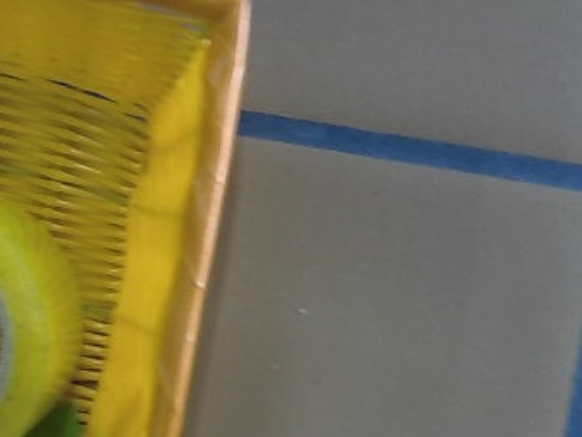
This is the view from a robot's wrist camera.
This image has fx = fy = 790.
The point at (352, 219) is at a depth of 31.2 centimeters.
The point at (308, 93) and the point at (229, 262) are 7.3 centimeters apart.
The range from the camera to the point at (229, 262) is 31.3 centimeters.
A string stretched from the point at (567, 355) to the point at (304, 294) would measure 10.5 centimeters.
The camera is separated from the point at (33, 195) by 30.9 centimeters.
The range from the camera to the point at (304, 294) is 31.2 centimeters.
